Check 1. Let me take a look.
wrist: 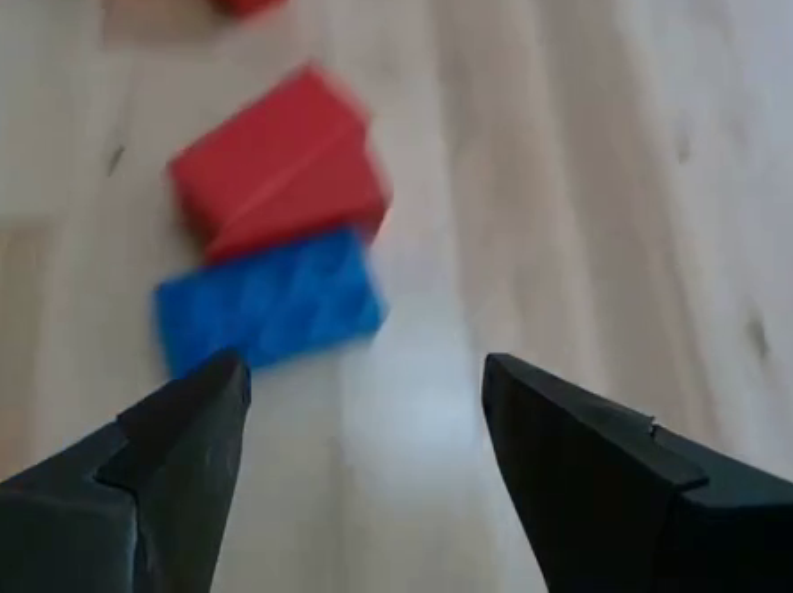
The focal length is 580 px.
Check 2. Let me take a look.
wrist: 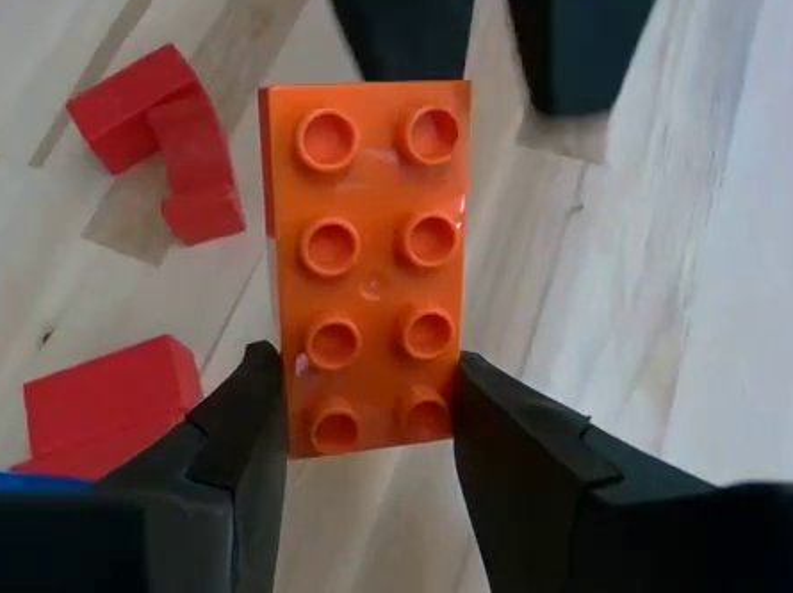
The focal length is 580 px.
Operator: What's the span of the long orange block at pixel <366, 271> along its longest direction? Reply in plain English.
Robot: The estimated length of the long orange block at pixel <366, 271> is 2.3 inches.
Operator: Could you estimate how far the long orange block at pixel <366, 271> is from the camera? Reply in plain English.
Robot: The scene depth at the long orange block at pixel <366, 271> is 3.7 inches.
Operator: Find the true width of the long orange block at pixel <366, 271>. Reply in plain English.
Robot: The long orange block at pixel <366, 271> is approximately 1.2 inches in width.
